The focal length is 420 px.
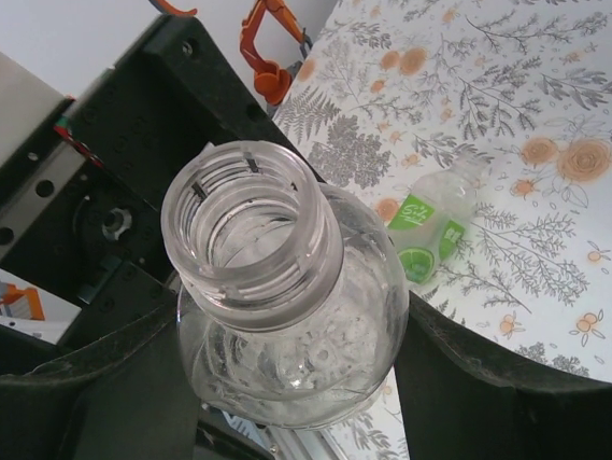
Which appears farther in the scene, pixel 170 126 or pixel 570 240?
pixel 570 240

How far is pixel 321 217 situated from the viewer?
0.290 ft

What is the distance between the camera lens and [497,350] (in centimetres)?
8.7

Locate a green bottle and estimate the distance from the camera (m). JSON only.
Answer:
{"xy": [428, 222], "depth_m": 0.405}

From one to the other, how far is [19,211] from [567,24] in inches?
19.59

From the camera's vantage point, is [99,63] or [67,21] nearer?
[67,21]

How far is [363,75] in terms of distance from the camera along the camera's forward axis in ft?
2.011

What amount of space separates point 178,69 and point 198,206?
0.072m

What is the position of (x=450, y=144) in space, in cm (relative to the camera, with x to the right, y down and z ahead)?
(16.3, -9.6, 47.9)

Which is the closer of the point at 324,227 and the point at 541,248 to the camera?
the point at 324,227

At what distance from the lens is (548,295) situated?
36.6cm

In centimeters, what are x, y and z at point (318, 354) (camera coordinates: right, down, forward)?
(0.3, 3.1, 10.5)

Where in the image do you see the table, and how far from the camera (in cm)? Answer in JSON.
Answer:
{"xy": [563, 77], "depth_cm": 41.1}

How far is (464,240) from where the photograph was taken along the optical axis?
435 millimetres

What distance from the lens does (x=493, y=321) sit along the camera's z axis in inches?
15.41

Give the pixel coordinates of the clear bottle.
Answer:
(256, 233)

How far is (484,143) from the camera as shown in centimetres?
44.9

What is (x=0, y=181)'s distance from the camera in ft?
0.449

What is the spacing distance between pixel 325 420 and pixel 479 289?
1.094 feet

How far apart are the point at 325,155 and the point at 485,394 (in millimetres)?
569
